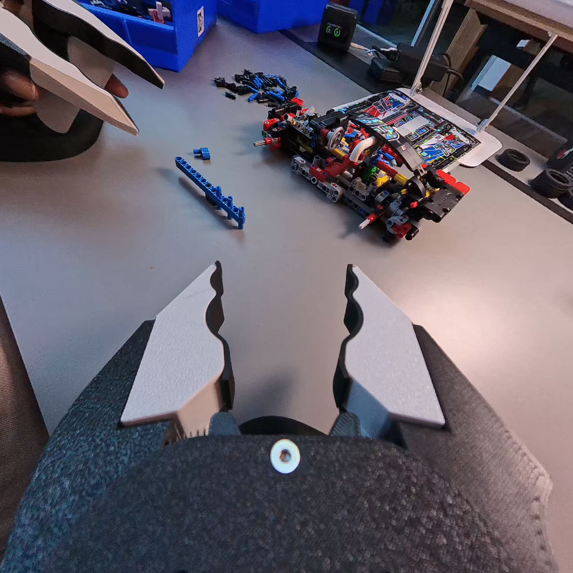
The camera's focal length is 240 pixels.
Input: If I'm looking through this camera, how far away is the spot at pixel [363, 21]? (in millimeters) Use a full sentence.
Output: Along the camera's viewing axis, the spot at pixel [363, 21] is 3674 millimeters out.
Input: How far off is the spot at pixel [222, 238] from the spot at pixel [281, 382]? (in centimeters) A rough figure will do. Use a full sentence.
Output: The actual distance between the spot at pixel [281, 382] and the spot at pixel [222, 238] is close to 13 centimeters.
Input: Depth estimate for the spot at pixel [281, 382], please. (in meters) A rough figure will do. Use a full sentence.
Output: The spot at pixel [281, 382] appears at a camera distance of 0.17 meters.
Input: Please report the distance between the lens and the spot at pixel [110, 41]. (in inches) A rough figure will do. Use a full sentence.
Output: From where the picture was taken, the spot at pixel [110, 41] is about 8 inches away.
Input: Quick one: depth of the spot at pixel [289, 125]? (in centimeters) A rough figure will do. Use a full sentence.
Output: Measured from the camera, the spot at pixel [289, 125] is 29 centimeters away.
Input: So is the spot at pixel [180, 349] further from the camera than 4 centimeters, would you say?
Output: Yes
